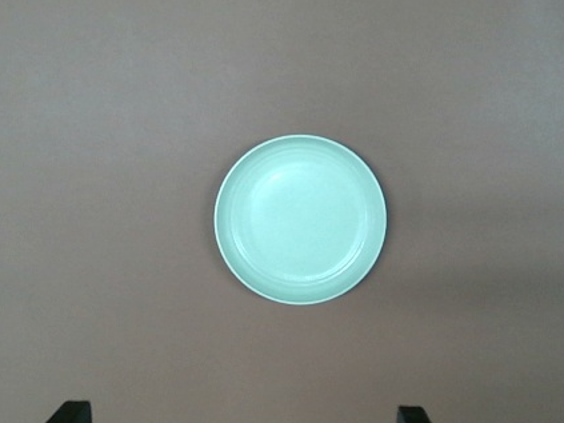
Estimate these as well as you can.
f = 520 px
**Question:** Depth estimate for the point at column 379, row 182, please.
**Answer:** Approximately 61.7 cm.

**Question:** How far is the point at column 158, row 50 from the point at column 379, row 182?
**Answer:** Approximately 30.2 cm.

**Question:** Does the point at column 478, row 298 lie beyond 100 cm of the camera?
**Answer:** No.

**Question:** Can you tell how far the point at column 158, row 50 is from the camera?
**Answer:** Approximately 60.8 cm.

